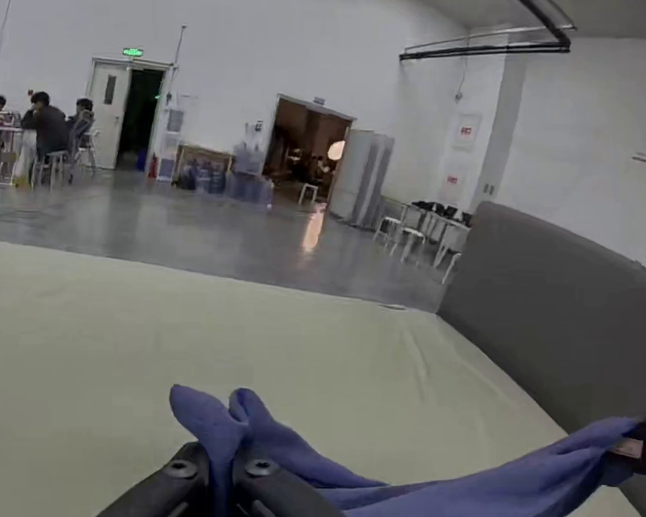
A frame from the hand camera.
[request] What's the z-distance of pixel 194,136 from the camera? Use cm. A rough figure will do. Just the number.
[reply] 619
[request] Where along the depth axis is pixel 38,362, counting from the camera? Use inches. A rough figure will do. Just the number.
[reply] 19
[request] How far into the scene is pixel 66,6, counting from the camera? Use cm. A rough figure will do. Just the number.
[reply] 436
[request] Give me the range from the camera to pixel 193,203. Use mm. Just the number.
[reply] 4937
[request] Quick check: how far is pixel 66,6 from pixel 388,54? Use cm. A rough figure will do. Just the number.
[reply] 647
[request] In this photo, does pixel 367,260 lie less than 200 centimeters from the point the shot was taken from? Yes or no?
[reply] No.
